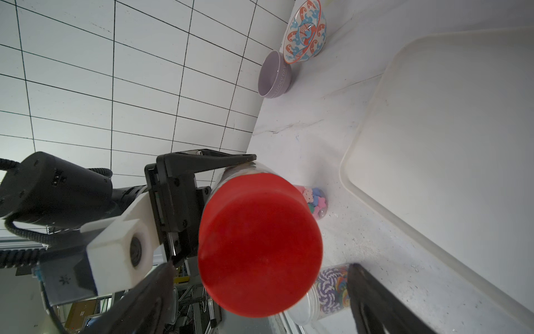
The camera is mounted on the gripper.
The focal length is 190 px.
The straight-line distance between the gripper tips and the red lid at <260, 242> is 22 millimeters.
